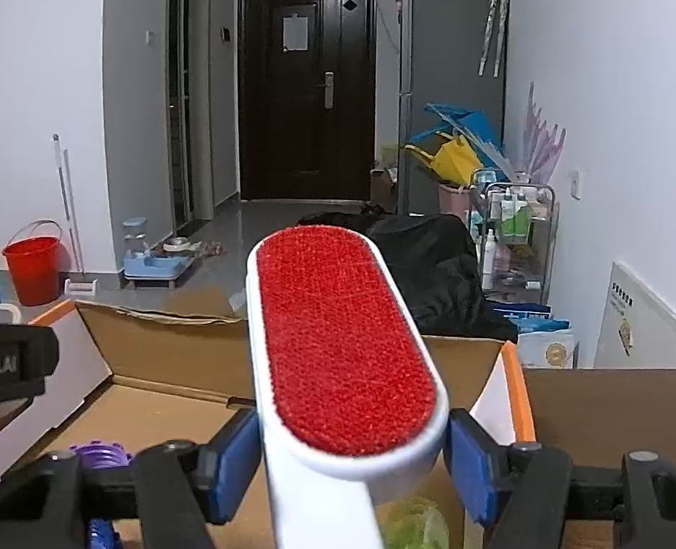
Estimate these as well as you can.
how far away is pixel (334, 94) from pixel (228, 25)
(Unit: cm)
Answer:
108.8 centimetres
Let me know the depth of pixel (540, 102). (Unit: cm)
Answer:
197.4 centimetres
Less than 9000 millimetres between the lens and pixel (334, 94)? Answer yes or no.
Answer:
yes
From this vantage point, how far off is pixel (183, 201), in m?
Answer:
3.622 metres
